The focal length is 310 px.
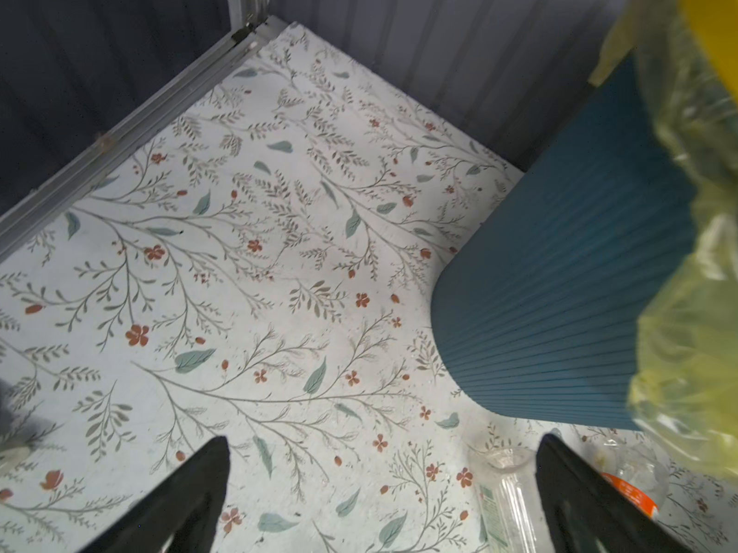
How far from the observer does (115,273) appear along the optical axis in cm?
29.5

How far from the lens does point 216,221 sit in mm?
338

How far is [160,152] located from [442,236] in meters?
0.340

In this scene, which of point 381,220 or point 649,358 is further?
point 381,220

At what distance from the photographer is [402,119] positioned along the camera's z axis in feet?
1.552

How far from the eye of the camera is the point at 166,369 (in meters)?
0.278

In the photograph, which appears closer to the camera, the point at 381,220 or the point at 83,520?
the point at 83,520

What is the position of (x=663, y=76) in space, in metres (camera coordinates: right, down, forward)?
(0.108, -0.069, 0.109)

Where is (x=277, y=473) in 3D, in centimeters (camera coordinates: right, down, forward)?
(-7.8, 15.8, 27.0)

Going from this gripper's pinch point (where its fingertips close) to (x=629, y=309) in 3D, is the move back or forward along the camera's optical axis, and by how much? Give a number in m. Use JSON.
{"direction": "forward", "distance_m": 0.053}

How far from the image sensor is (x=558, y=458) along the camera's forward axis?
0.082 meters

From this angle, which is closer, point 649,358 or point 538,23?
point 649,358

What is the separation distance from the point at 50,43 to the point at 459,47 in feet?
1.510

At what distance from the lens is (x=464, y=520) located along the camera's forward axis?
29.3 centimetres

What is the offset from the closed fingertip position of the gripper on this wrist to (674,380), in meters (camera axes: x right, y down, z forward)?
(0.123, -0.011, 0.030)

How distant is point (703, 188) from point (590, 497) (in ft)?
0.327

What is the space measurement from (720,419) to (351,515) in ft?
0.856

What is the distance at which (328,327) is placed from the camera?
1.074ft

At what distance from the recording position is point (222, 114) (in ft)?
1.279

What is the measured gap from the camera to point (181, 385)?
277mm

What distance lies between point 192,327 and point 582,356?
0.313m

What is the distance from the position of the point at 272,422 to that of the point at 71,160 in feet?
1.202

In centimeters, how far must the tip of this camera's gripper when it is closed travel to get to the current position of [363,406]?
22.5

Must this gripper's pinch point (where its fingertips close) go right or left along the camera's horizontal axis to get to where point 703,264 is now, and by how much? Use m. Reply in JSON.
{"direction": "right", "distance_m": 0.109}

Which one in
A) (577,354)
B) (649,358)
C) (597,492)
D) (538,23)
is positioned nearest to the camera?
(597,492)

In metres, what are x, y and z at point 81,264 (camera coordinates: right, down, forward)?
(-0.258, -0.010, 0.291)

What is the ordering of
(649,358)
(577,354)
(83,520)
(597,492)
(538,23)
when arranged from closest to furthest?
1. (597,492)
2. (649,358)
3. (577,354)
4. (83,520)
5. (538,23)
